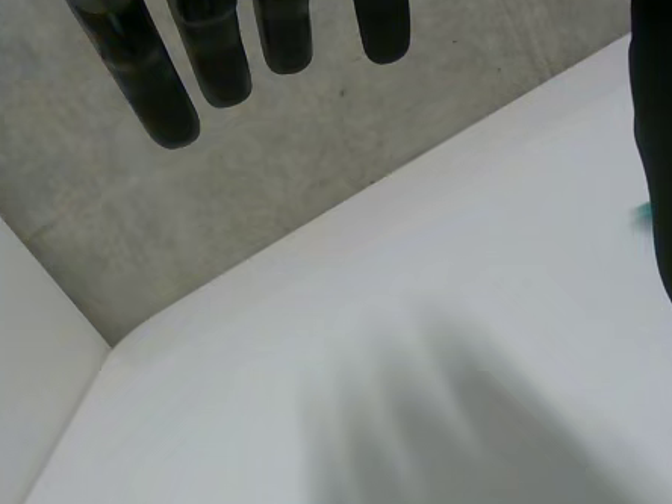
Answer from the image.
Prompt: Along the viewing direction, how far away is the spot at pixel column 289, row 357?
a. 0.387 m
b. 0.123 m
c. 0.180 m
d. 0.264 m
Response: a

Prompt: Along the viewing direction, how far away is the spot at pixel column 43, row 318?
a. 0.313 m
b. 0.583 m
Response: b

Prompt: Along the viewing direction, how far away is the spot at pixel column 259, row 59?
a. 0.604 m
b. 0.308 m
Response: a

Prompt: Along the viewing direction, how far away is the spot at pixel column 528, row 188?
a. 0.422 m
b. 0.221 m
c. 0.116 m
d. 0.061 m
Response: a

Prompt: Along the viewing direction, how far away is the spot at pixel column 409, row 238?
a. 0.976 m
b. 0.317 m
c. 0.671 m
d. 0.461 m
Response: d

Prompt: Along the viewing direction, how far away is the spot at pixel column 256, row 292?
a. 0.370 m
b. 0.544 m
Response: b

